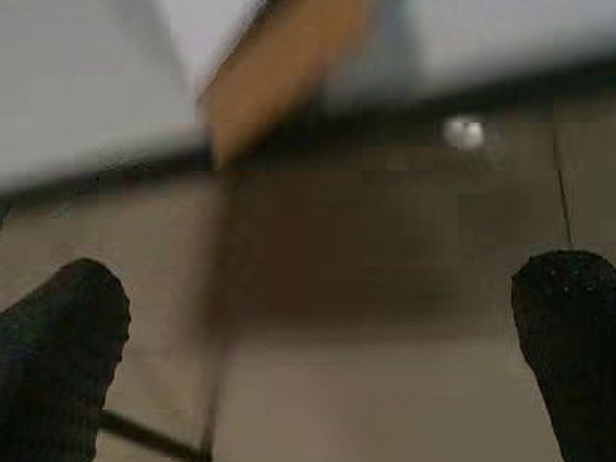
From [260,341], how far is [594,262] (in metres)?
0.846

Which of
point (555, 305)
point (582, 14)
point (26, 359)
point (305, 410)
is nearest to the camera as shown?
point (26, 359)

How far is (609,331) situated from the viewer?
0.077 m

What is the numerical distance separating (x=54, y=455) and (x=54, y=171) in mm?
129

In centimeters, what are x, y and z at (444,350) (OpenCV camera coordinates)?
(18.1, 16.0, 81.7)

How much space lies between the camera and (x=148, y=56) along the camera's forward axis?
184mm

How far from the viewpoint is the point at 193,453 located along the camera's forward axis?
2.648 ft

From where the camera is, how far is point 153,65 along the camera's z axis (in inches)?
7.09

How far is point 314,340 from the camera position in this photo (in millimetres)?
882

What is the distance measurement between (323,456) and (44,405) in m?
0.790

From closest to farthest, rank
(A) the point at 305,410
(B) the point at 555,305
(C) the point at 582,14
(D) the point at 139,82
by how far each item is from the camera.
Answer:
(B) the point at 555,305 < (C) the point at 582,14 < (D) the point at 139,82 < (A) the point at 305,410

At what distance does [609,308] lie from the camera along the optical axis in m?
0.079

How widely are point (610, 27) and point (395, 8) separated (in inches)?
1.89

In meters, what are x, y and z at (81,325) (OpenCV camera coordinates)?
(-0.031, 0.013, 0.081)

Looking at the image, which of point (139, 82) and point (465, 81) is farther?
point (139, 82)

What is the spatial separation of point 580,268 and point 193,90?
0.359 feet

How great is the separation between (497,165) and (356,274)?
0.865ft

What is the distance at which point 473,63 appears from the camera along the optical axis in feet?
0.444

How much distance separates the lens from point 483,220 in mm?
880

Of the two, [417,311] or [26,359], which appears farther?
[417,311]

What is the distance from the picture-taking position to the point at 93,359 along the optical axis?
0.085 m

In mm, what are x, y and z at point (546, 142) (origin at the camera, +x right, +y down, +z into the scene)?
(348, -129, 913)

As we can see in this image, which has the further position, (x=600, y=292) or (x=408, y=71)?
(x=408, y=71)
